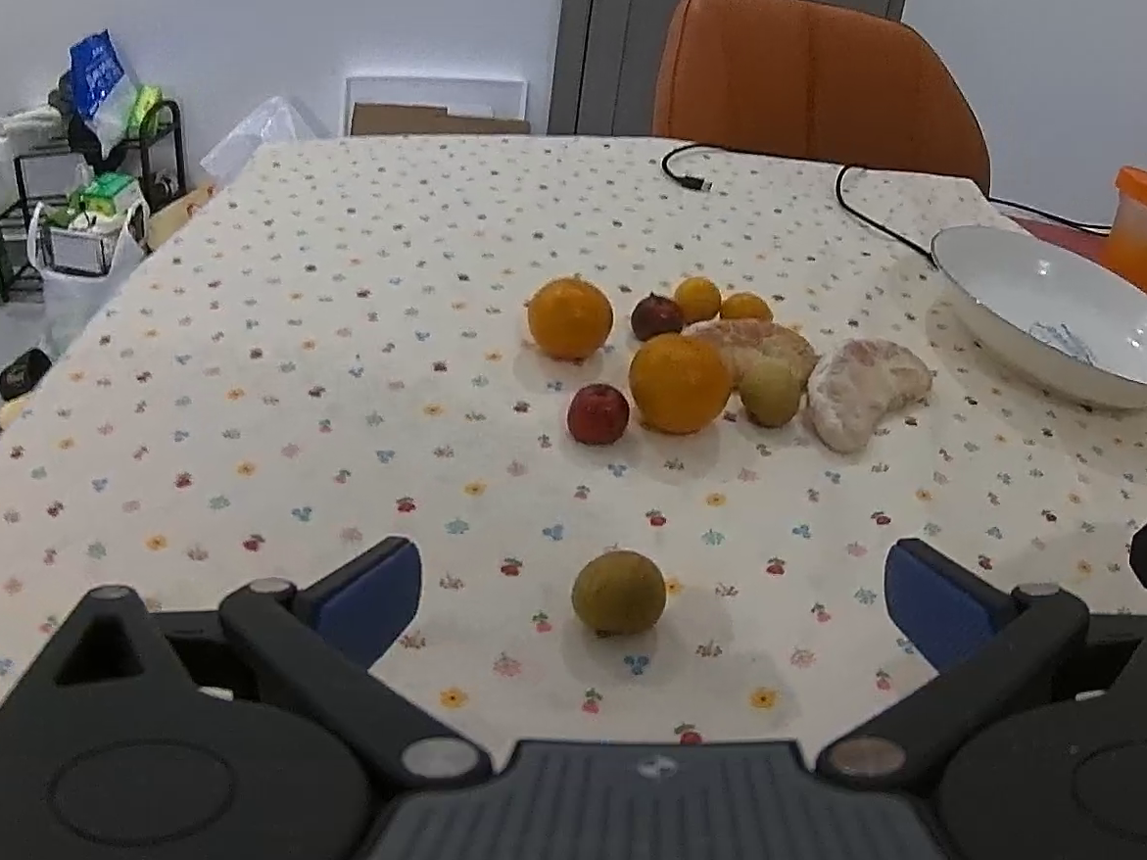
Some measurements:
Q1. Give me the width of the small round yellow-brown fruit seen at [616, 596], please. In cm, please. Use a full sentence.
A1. The small round yellow-brown fruit seen at [616, 596] has a width of 3 cm.

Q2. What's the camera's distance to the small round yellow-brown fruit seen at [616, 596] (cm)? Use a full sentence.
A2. The distance from the camera to the small round yellow-brown fruit seen at [616, 596] is 20 cm.

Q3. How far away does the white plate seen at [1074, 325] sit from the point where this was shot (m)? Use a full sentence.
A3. The white plate seen at [1074, 325] has a depth from the camera of 0.45 m.

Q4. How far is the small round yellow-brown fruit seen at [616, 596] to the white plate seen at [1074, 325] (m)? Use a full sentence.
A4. The distance of the small round yellow-brown fruit seen at [616, 596] from the white plate seen at [1074, 325] is about 0.41 m.

